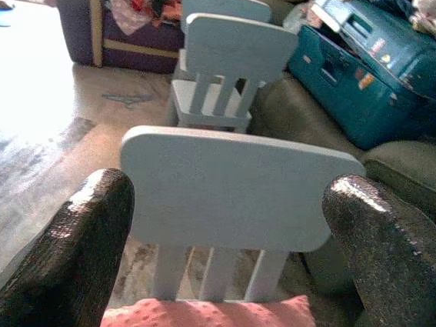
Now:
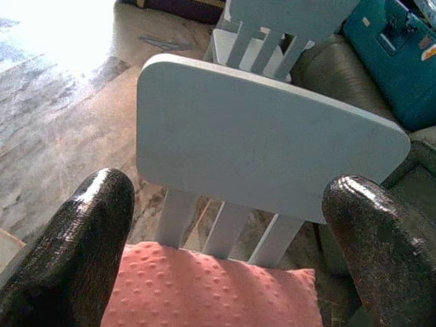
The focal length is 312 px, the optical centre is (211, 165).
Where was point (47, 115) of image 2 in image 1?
[19, 186]
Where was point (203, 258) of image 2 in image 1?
[201, 306]
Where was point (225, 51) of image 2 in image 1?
[187, 98]
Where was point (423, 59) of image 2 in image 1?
[361, 87]
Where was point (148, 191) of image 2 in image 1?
[132, 245]
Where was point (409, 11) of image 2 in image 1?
[340, 48]
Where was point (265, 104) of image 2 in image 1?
[237, 156]
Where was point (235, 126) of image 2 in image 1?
[214, 179]
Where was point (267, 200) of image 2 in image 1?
[252, 239]
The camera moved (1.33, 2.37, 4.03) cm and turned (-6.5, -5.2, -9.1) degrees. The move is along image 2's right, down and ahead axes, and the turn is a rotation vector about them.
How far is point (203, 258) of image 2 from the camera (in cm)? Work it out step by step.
Match in image 1: (201, 306)
Lens distortion: small
Without the rotation = (201, 306) rotated by (6.5, 5.2, 9.1) degrees = (211, 264)
Shift in x = 211 - 203 = 8 px, too small to triangulate
Estimated depth ≈ 52.3 cm
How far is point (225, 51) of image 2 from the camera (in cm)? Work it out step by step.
Match in image 1: (187, 98)
Lens distortion: small
Without the rotation = (187, 98) rotated by (6.5, 5.2, 9.1) degrees = (229, 59)
Shift in y = 59 - 51 = 8 px, too small to triangulate
Estimated depth ≈ 111.9 cm
